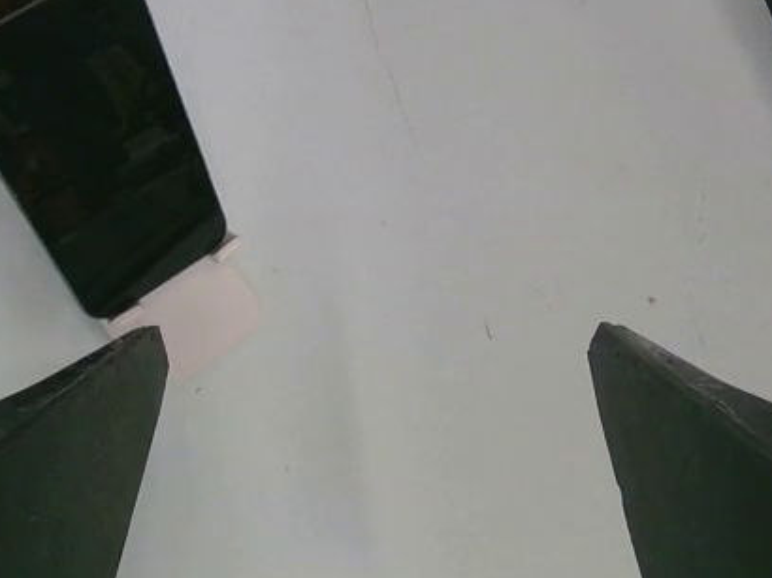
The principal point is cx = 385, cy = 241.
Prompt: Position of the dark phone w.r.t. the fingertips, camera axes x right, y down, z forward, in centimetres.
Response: (-10.9, -6.1, 10.2)

